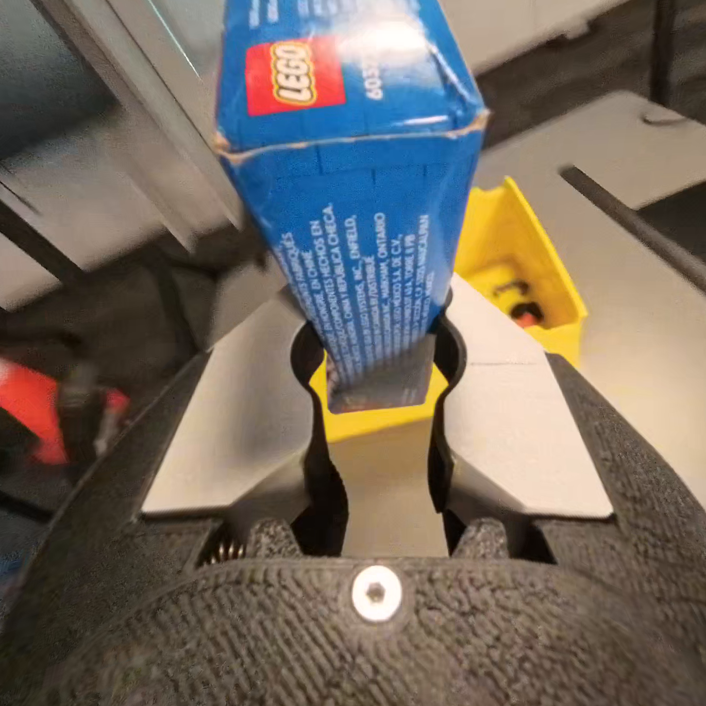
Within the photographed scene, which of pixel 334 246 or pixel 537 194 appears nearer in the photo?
pixel 334 246

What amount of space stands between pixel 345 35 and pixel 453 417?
0.065m

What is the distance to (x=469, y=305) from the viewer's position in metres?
0.108

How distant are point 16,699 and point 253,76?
0.078 m

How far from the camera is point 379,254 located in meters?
0.075

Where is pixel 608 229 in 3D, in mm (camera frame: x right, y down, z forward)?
(300, -147, 452)

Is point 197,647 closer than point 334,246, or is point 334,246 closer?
point 197,647

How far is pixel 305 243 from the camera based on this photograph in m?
0.070

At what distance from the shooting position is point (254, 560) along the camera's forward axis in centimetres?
5.9

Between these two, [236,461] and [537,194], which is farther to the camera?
[537,194]

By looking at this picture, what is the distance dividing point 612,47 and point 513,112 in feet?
2.336

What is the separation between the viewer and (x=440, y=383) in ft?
1.209

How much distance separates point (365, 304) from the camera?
0.297ft

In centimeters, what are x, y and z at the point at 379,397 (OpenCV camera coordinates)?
(0.9, 1.3, 13.9)

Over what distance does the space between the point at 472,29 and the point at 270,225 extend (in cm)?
302.0

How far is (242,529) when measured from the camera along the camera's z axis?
69 mm

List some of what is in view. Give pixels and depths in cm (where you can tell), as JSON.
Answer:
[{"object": "blue lego box", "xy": [347, 25], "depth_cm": 5.5}, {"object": "yellow bin", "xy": [518, 239]}]

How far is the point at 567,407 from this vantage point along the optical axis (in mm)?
79
